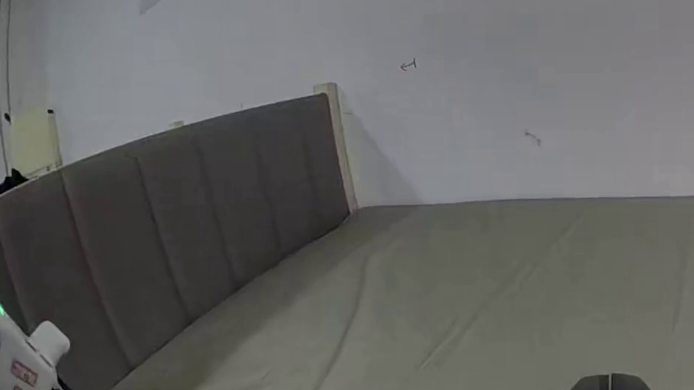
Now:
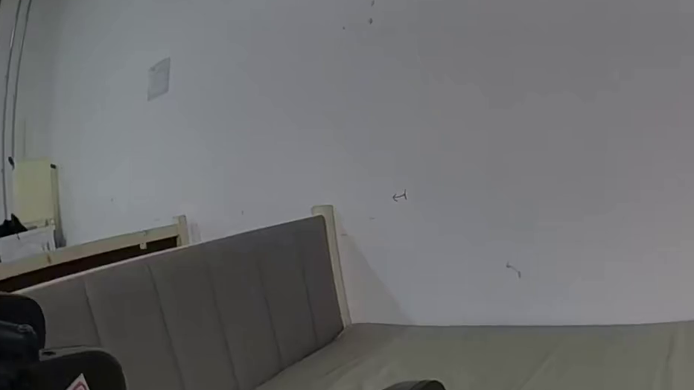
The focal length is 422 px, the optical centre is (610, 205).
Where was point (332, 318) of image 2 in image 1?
[337, 201]
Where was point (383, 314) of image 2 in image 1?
[393, 194]
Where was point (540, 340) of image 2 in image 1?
[561, 211]
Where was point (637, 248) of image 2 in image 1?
[667, 113]
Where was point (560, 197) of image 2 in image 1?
[583, 58]
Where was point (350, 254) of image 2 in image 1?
[355, 134]
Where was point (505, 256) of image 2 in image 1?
[522, 123]
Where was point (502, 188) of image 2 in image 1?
[520, 50]
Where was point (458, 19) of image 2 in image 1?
out of view
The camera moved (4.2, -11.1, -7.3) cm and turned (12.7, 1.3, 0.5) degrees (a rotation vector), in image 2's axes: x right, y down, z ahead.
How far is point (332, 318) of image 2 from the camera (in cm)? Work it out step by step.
Same point in image 1: (337, 201)
Lens distortion: too large to triangulate
Depth ≈ 105.9 cm
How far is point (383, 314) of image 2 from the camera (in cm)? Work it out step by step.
Same point in image 1: (393, 194)
Lens distortion: too large to triangulate
Depth ≈ 116.6 cm
